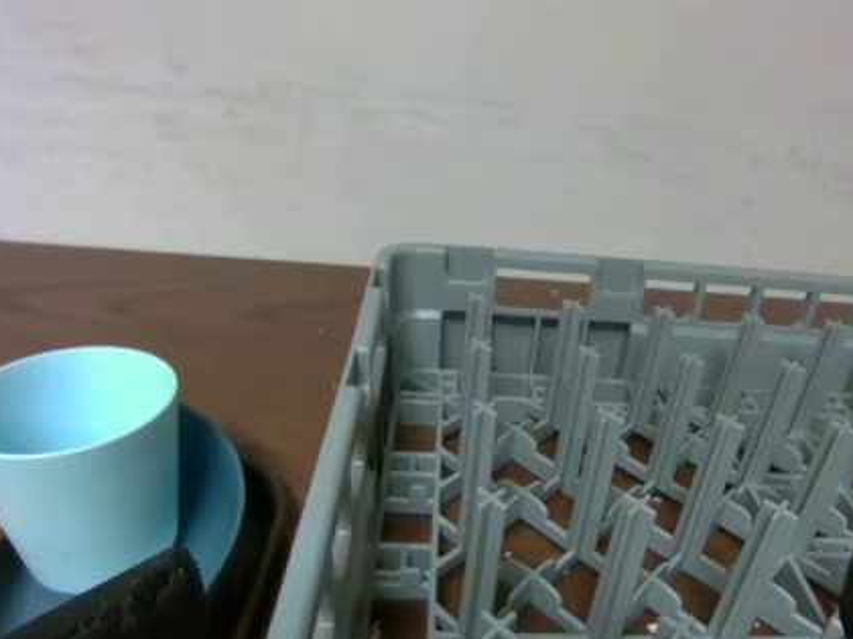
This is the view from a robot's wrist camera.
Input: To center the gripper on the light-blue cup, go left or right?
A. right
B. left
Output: B
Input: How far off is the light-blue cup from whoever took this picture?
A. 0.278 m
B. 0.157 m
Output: A
